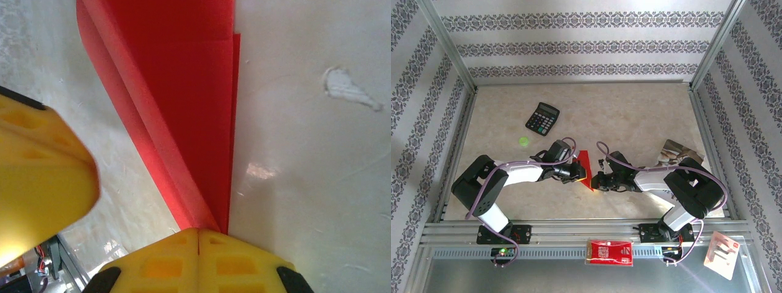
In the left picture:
Of the point at x=60, y=256 and the dart at x=177, y=90, which is a longer way from the camera?
[a] the point at x=60, y=256 [b] the dart at x=177, y=90
[a] the point at x=60, y=256

What's the camera's distance to the point at x=260, y=29?
[a] 37 mm [b] 170 mm [c] 62 mm [d] 102 mm
[c] 62 mm

Can you tell how far the point at x=211, y=171 is from the camera?
[a] 51 mm [b] 82 mm
[b] 82 mm

The point at x=219, y=172 — depth?
[a] 79 mm [b] 42 mm
[a] 79 mm

Which is the closer of the two, the point at x=251, y=197 or the point at x=96, y=205?
[a] the point at x=96, y=205 [b] the point at x=251, y=197
[b] the point at x=251, y=197

In three-dimensional space, how far apart are the point at x=260, y=29 and the dart at x=177, y=90?
[a] 8 mm [b] 34 mm [c] 16 mm
[b] 34 mm

Checking: how far is the point at x=293, y=164 from my camera right now?
[a] 63 mm [b] 134 mm
[a] 63 mm

